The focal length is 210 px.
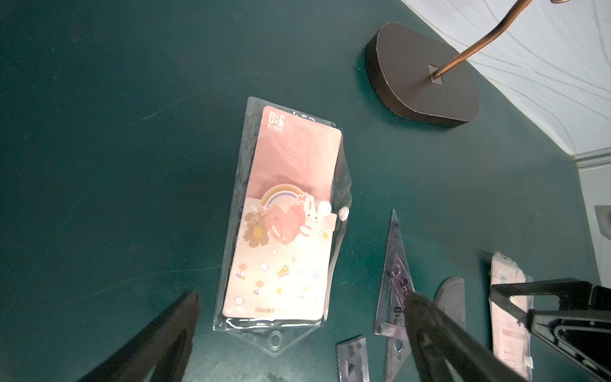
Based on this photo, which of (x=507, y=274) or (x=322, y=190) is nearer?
(x=322, y=190)

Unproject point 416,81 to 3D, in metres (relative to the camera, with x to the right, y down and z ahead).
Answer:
(0.144, -0.123, 0.270)

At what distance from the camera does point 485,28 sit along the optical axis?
1.139 feet

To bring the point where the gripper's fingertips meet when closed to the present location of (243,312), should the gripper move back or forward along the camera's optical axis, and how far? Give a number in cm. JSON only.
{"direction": "forward", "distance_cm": 5.2}

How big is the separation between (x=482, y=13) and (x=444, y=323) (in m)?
0.453

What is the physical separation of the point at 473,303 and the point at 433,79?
0.274 metres

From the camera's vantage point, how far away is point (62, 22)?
14.0 cm

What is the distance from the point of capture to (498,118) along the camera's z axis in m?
0.393

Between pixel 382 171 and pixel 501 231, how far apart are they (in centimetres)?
24.3

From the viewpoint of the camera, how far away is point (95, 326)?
121 millimetres

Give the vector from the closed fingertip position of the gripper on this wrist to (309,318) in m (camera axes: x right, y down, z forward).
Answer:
(0.005, 0.045, 0.069)

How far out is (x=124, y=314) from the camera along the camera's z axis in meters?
0.127

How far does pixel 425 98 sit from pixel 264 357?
309 millimetres

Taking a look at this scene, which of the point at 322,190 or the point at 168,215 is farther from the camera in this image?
the point at 322,190

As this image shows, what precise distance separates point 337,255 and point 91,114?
0.204m

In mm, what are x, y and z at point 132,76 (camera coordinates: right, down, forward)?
(-121, -72, 151)

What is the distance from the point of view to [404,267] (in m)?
0.226

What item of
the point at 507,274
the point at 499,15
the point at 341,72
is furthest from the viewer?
the point at 499,15

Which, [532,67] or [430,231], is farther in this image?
[532,67]

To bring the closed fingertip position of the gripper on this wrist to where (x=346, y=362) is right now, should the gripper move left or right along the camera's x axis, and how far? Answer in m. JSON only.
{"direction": "right", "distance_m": 0.037}

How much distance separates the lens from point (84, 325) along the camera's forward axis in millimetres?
119

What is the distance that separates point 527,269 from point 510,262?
71 mm

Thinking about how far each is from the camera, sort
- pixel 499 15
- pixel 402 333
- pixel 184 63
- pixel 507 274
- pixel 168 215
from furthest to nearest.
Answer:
1. pixel 499 15
2. pixel 507 274
3. pixel 402 333
4. pixel 184 63
5. pixel 168 215

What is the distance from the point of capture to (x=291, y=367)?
0.160 metres

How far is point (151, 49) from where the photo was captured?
0.526 feet

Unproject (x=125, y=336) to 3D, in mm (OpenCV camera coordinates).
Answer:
(-104, 83, 125)

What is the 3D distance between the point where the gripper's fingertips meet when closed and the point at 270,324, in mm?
81
